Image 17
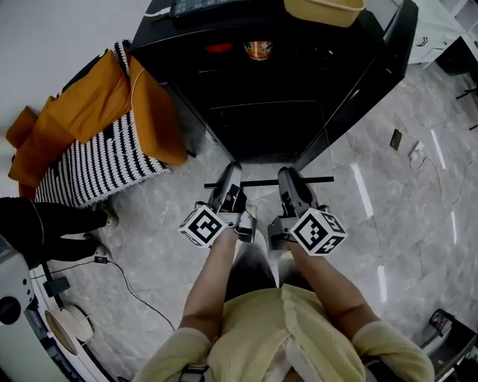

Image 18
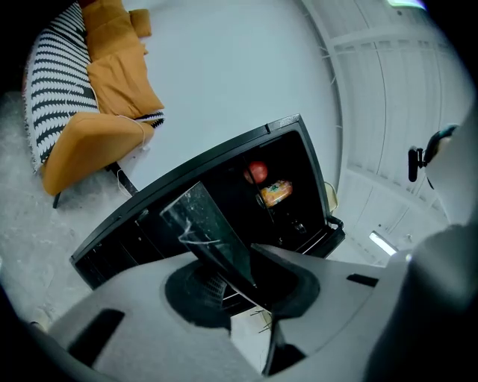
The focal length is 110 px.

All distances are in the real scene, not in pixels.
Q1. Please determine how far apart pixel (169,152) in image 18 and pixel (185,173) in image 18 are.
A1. About 74.5 centimeters.

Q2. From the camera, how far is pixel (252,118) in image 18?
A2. About 84.0 centimeters.

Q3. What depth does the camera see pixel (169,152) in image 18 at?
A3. About 75.4 centimeters.

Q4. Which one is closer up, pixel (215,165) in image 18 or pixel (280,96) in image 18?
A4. Pixel (215,165) in image 18.

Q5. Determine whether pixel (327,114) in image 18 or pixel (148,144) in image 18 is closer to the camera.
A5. Pixel (148,144) in image 18.

